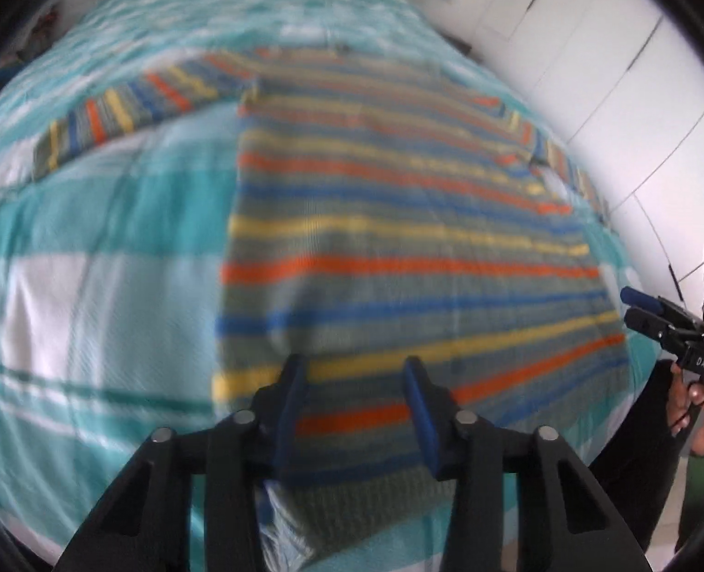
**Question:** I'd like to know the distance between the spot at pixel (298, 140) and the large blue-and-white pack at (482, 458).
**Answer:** not in frame

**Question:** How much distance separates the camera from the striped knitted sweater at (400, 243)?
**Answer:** 17.0 centimeters

